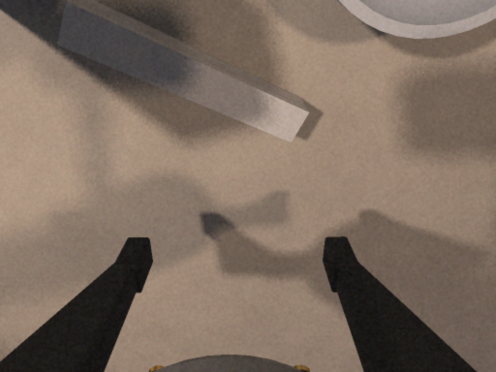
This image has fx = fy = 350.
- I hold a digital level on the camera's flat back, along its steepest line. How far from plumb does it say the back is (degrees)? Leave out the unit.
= 56
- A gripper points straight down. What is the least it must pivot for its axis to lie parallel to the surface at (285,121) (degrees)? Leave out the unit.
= 90
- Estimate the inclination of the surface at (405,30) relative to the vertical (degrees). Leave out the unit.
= 90
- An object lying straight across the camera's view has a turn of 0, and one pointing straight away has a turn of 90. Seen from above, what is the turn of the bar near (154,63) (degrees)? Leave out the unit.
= 26
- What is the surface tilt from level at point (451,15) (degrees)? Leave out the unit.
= 85
